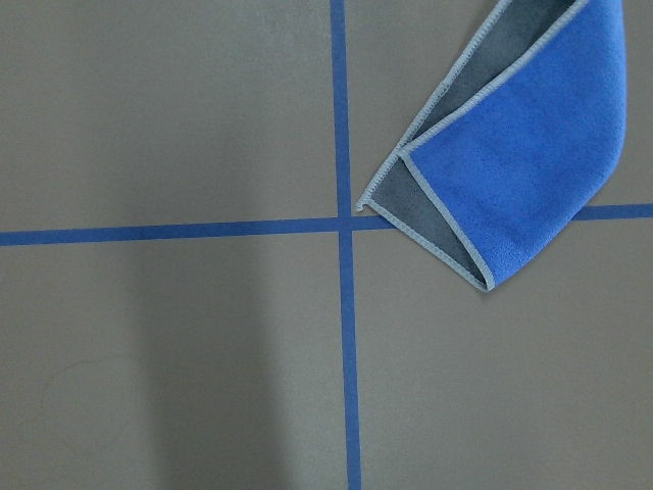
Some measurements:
The point at 531,283 has a depth from the camera of 13.6 inches.
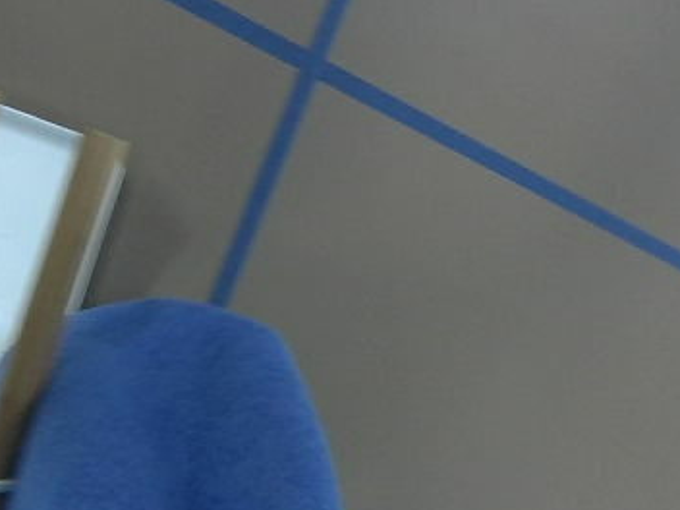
The point at 526,159 has a depth from the camera of 19.2 inches.
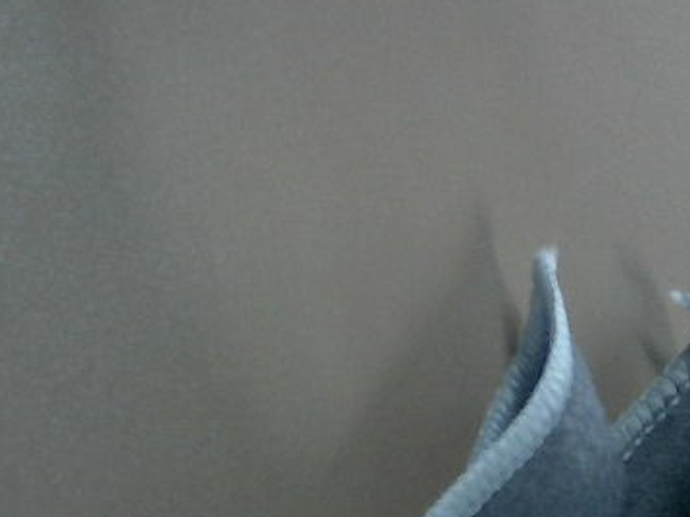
The point at 585,225 has a depth from the camera of 8.0 inches.
